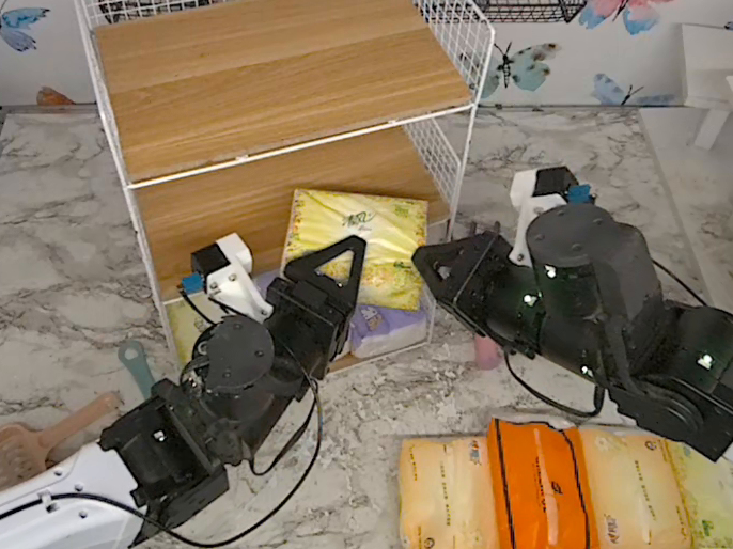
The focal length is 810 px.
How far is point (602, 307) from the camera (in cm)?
51.1
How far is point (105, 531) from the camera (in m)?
0.53
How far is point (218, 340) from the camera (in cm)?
55.8
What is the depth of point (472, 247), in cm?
60.9
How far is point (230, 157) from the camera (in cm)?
63.7
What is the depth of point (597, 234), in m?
0.51
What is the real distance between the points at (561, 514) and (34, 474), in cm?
55.6
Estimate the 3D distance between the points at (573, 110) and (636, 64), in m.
0.12
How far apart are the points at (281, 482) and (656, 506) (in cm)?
38.8
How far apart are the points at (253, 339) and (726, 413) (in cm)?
29.8
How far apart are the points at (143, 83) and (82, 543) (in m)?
0.35
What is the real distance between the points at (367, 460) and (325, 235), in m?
0.32
